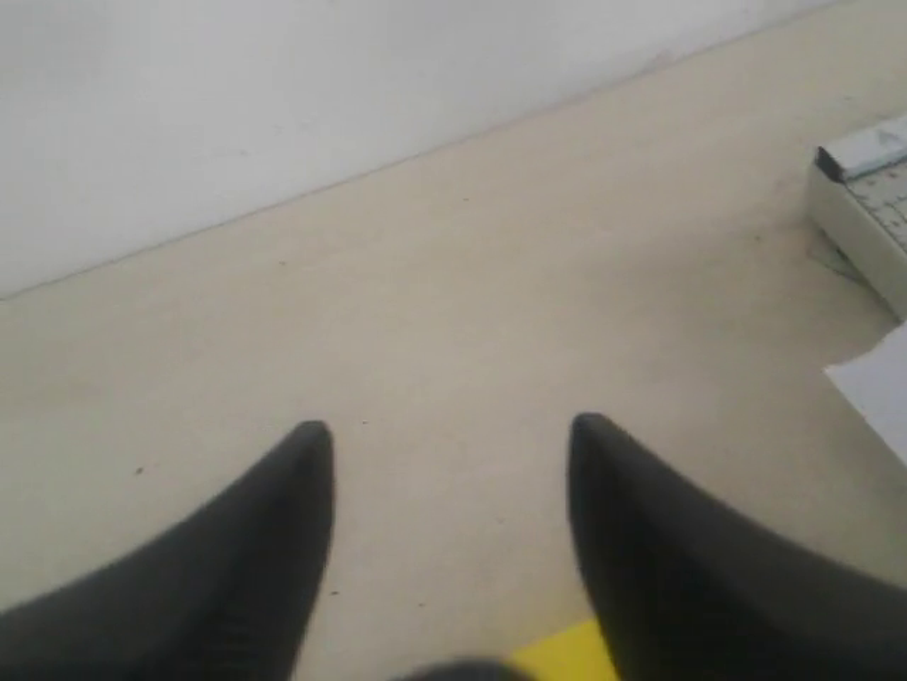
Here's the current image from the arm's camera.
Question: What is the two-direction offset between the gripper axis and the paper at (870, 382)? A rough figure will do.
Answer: 17 cm right / 5 cm down

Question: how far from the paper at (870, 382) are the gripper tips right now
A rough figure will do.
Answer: Approx. 23 cm

